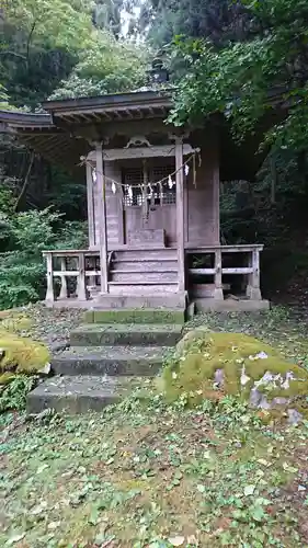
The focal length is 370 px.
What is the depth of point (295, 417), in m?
3.363
